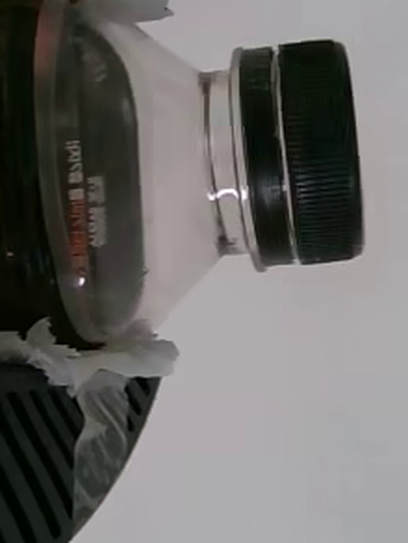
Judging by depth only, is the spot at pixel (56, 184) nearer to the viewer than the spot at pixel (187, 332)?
yep
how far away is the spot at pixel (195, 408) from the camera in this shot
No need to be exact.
645 millimetres
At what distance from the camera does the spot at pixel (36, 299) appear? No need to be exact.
98 millimetres
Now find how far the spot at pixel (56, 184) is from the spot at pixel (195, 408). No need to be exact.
566 millimetres
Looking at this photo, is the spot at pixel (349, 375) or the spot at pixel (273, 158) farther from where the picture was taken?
the spot at pixel (349, 375)
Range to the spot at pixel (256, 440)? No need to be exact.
606 millimetres
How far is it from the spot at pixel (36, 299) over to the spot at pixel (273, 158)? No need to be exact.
39 millimetres
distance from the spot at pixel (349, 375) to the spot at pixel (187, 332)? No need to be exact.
165 millimetres
